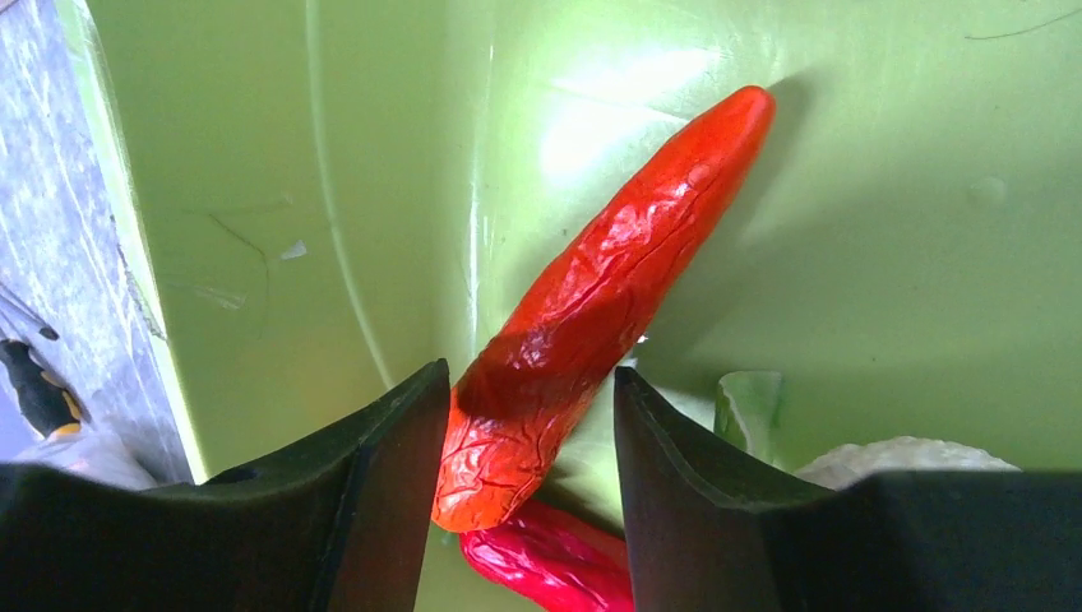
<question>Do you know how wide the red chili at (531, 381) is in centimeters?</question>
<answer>2.6</answer>
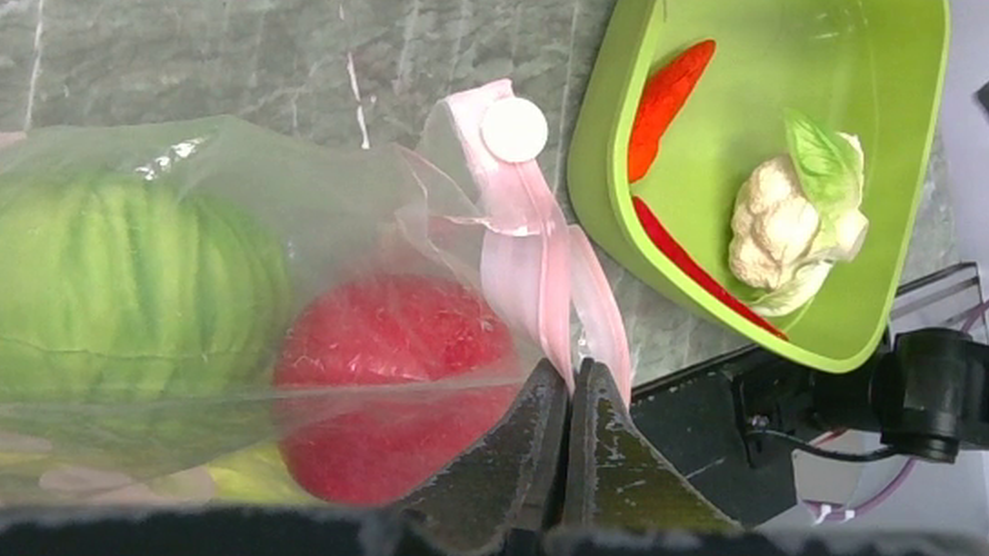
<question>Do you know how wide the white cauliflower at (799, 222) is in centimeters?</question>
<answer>8.5</answer>
